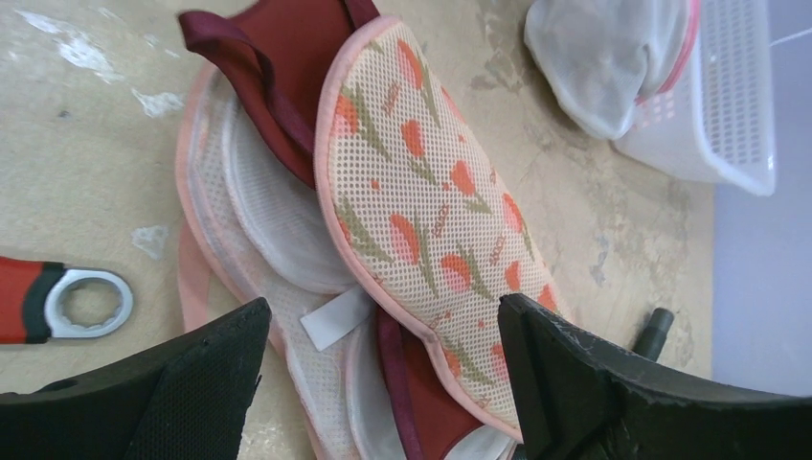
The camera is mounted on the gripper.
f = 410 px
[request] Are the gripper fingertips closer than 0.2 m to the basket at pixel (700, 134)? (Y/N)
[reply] N
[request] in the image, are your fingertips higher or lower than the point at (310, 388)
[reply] higher
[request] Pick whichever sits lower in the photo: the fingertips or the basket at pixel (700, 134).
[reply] the fingertips
